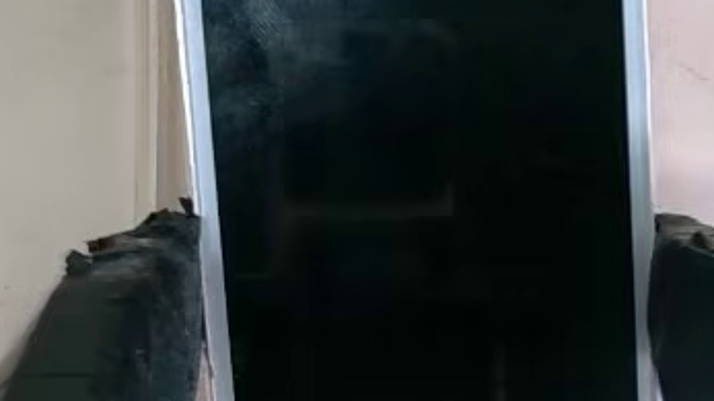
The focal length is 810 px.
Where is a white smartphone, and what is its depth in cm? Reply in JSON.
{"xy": [410, 99], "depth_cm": 9.2}
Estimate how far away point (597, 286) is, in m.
0.09
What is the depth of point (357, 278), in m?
0.09
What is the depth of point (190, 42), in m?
0.09
